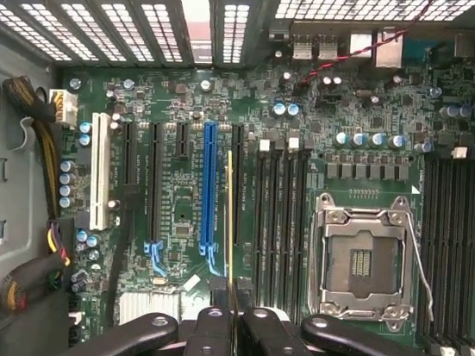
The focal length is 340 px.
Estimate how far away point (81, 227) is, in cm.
25.7
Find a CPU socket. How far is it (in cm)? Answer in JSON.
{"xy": [359, 275], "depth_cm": 25.2}
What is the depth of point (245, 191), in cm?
25.6
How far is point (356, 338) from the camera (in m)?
0.092
